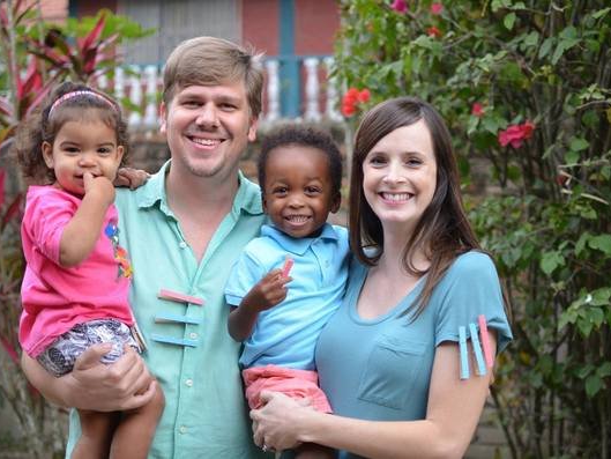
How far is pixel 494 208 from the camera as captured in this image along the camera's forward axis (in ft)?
14.8

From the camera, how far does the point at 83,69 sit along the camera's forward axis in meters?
5.45

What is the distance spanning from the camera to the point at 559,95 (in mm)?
4293

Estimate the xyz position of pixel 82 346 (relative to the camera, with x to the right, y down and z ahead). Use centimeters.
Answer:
(-63, 33, 263)

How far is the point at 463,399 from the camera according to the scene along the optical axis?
2.36 m

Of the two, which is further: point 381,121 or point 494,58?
point 494,58

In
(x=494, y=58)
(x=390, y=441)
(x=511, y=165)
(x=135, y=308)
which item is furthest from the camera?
(x=511, y=165)

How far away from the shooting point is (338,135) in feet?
26.9

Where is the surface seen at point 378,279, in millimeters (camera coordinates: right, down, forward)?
(208, 142, 2673)

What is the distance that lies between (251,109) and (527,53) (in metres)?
1.67

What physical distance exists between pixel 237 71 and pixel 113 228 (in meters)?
0.62

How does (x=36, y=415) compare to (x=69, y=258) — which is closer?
(x=69, y=258)

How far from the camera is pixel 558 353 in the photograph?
4931 millimetres

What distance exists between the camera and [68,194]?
2689 millimetres

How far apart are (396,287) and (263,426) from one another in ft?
1.71

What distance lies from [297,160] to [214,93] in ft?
1.07

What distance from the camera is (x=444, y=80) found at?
4.79 m

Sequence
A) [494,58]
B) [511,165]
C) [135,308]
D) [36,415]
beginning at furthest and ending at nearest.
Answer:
1. [36,415]
2. [511,165]
3. [494,58]
4. [135,308]

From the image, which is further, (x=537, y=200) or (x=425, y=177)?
(x=537, y=200)

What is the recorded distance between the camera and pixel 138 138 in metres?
8.40

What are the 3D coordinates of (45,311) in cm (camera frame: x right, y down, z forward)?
(-74, 23, 265)

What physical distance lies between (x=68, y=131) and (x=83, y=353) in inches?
25.0

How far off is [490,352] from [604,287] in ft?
5.89
